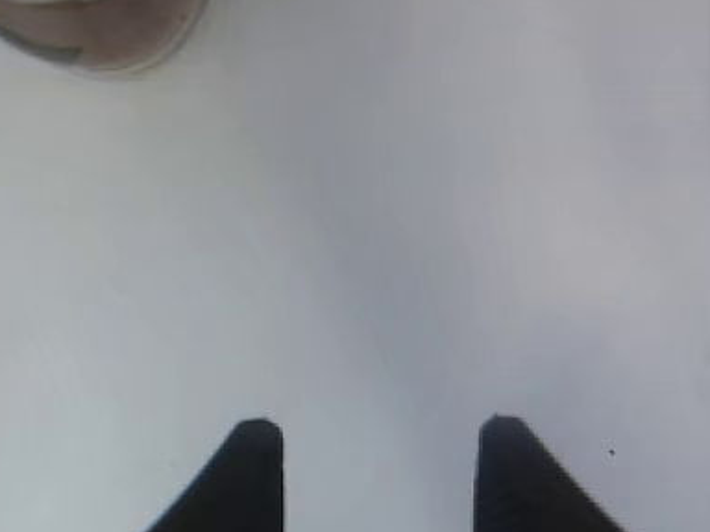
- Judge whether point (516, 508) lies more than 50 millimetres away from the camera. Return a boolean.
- True
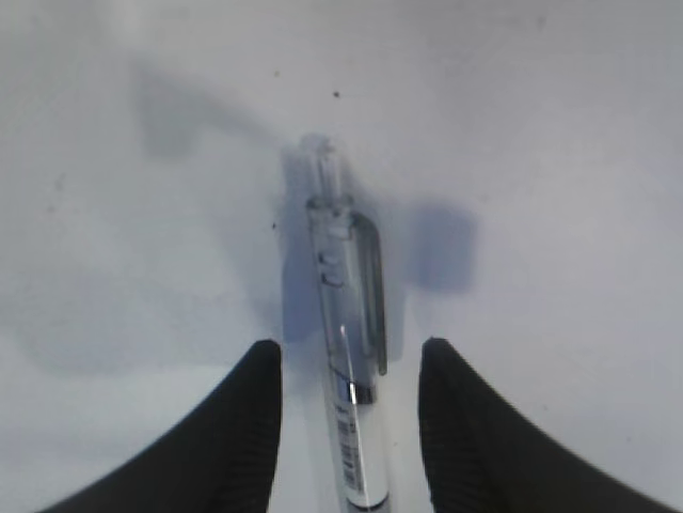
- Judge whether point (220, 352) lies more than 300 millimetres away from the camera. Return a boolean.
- False
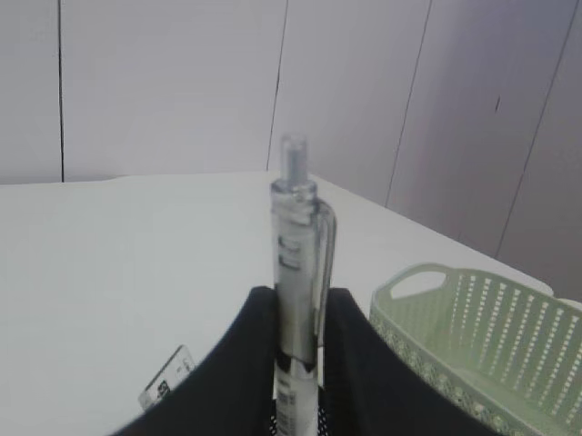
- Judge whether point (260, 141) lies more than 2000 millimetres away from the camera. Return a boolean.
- False
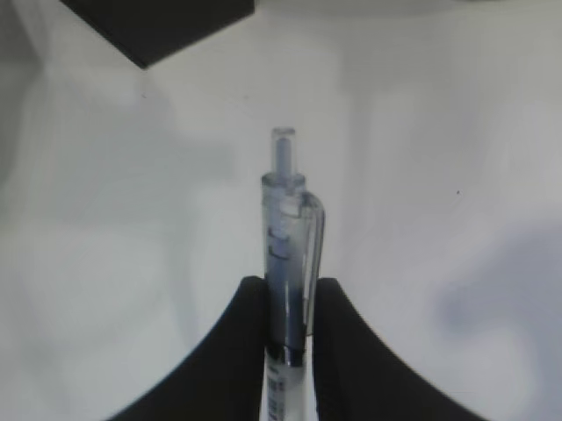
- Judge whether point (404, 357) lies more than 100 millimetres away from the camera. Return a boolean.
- True
